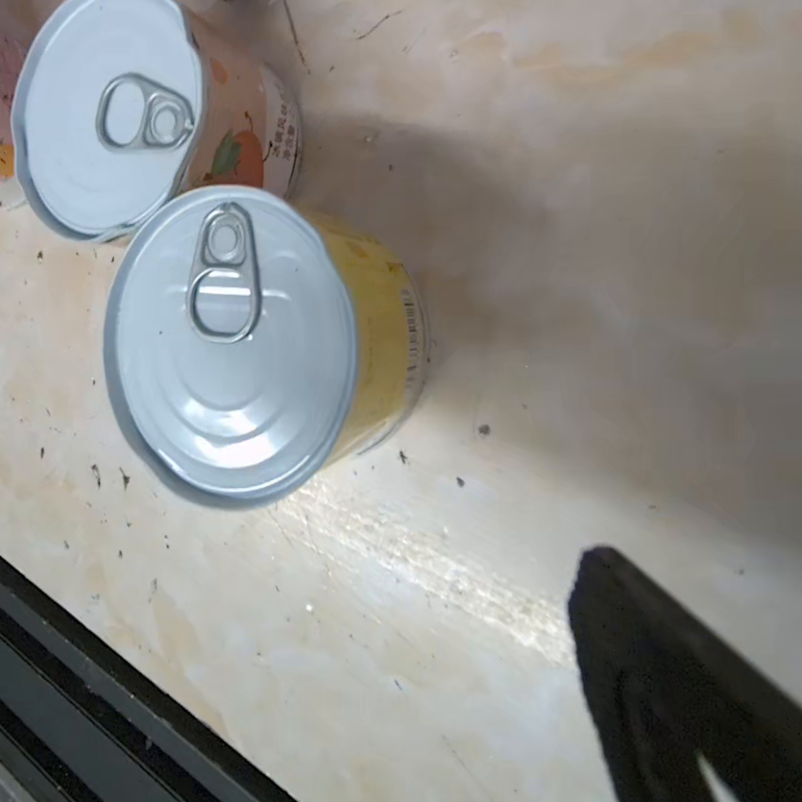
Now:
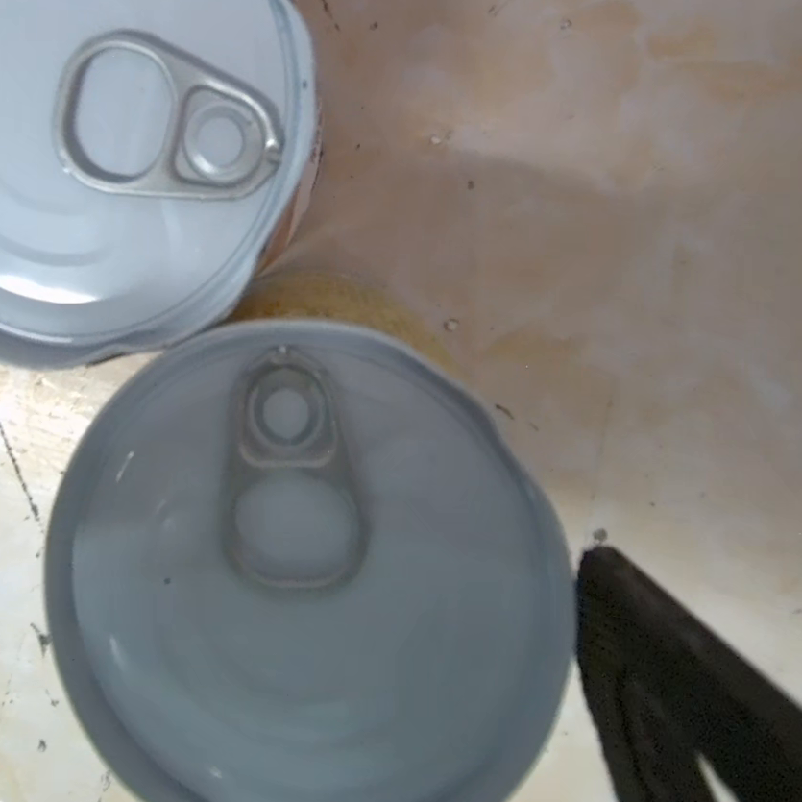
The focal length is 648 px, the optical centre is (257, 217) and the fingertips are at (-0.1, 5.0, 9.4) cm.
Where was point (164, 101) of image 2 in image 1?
[142, 105]
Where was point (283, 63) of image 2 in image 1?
[194, 81]
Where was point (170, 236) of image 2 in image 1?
[142, 173]
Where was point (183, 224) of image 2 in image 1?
[148, 166]
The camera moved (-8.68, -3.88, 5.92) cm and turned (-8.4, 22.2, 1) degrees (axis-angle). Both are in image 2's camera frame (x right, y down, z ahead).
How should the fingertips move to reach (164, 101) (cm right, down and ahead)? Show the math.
Match in image 1: (142, 105)
Lens distortion: small
Without the rotation = (142, 105) rotated by (8.4, -22.2, -1) degrees = (-168, -21)
Shift in x = -168 - 164 = -332 px
Pixels from centre = -168 - 257 = -425 px
Depth = (focal length * move right - pixels from centre * move ahead) / shift = (648 * (-8.68) - (-425) * 5.92) / (-332) = (-5624.64 - (-2516)) / (-332) = -3108.64 / (-332) = 9.4 cm
Right of the camera = (x - centre x) * depth / focal length = (164 - 257) * 9.4 / 648 = -1.3 cm
Down from the camera = (y - centre y) * depth / focal length = (101 - 217) * 9.4 / 648 = -1.7 cm
From the fingertips = (right, down, depth) - fingertips = (-1.3, -1.7, 9.4) - (-0.1, 5.0, 9.4) = (-1.2, -6.7, 0.0) cm
Is that point where the fingertips would close? no
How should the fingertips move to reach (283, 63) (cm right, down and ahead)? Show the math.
Match in image 1: (194, 81)
Lens distortion: small
Without the rotation = (194, 81) rotated by (8.4, -22.2, -1) degrees = (-99, -45)
Shift in x = -99 - 283 = -382 px
Pixels from centre = -99 - 257 = -356 px
Depth = (focal length * move right - pixels from centre * move ahead) / shift = (648 * (-8.68) - (-356) * 5.92) / (-382) = (-5624.64 - (-2107.52)) / (-382) = -3517.12 / (-382) = 9.2 cm
Right of the camera: about 0.4 cm
Down from the camera: about -2.0 cm
From the fingertips = (right, down, depth) - fingertips = (0.4, -2.0, 9.2) - (-0.1, 5.0, 9.4) = (0.5, -7.0, -0.2) cm
Is that point where the fingertips would close? no
